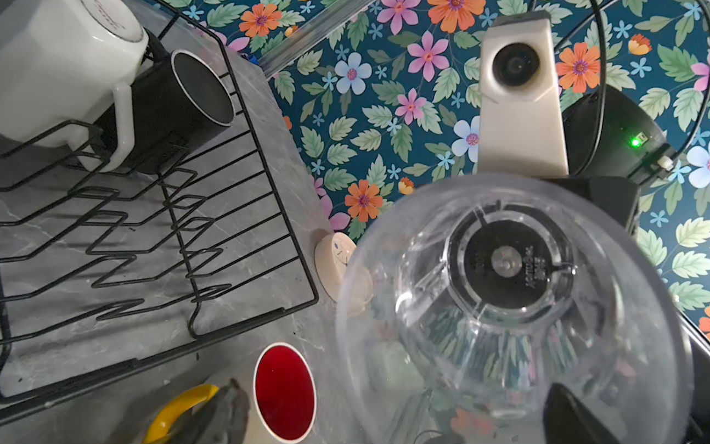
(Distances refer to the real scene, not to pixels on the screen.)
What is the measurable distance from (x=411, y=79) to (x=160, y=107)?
0.550m

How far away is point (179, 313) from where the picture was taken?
404 millimetres

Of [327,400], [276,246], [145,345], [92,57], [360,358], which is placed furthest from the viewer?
[276,246]

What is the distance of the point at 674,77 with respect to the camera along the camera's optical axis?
0.591 metres

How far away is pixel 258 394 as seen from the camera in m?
0.405

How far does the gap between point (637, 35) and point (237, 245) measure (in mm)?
771

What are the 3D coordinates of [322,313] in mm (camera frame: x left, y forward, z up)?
(49, 626, -139)

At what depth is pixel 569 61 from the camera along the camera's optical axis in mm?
653

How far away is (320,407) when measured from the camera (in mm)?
521

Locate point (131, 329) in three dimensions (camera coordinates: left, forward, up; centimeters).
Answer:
(19.5, 35.8, -8.7)

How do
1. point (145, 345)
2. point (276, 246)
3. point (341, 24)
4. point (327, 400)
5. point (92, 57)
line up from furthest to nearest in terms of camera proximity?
1. point (341, 24)
2. point (276, 246)
3. point (327, 400)
4. point (145, 345)
5. point (92, 57)

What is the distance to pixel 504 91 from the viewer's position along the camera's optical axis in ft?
0.586

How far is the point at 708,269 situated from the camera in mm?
595

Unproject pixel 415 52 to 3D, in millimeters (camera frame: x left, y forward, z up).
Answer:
(-132, 765, 344)

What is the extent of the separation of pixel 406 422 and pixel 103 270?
0.339m

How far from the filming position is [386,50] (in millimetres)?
789

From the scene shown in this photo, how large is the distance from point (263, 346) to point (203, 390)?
0.182 metres

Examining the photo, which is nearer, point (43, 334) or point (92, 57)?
point (92, 57)

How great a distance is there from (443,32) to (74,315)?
732 millimetres

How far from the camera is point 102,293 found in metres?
0.350

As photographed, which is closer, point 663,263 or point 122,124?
point 122,124

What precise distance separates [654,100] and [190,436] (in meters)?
0.824

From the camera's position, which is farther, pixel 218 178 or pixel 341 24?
pixel 341 24
